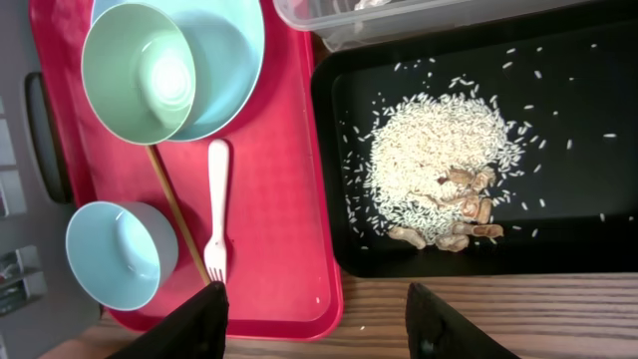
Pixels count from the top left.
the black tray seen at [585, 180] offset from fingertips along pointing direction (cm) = 16.1
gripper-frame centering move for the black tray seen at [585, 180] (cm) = 21.4 right / 3.6 down
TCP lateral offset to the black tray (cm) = 21.4 right
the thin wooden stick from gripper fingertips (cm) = 29.7
